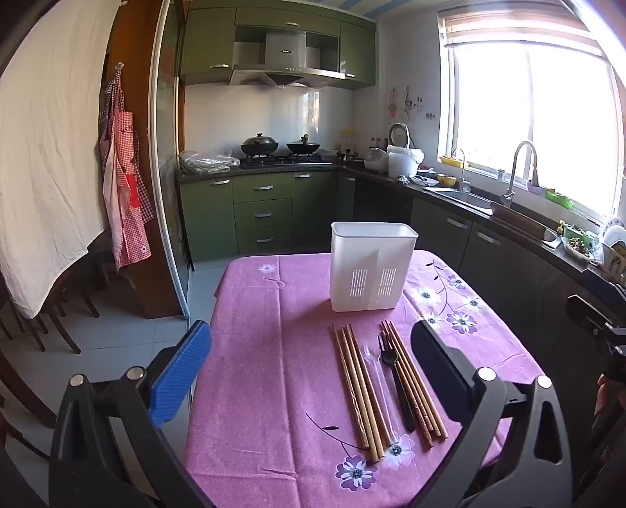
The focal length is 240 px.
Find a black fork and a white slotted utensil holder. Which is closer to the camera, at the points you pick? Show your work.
Black fork: at (395, 375), depth ≈ 31.2 cm
White slotted utensil holder: at (372, 266), depth ≈ 39.7 cm
Compare the depths: 31.2 < 39.7
Closer: black fork
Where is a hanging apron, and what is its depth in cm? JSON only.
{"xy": [125, 188], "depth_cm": 86.4}
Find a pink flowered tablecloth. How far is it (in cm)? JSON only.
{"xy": [274, 352], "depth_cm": 35.7}
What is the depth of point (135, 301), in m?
1.451
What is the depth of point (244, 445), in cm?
21.4
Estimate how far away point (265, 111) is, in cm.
196.5
